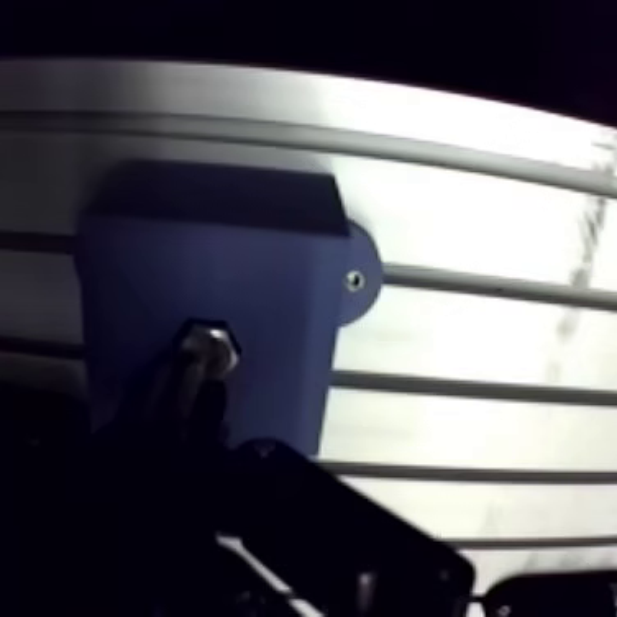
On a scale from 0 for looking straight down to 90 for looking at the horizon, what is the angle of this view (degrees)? 26 degrees.
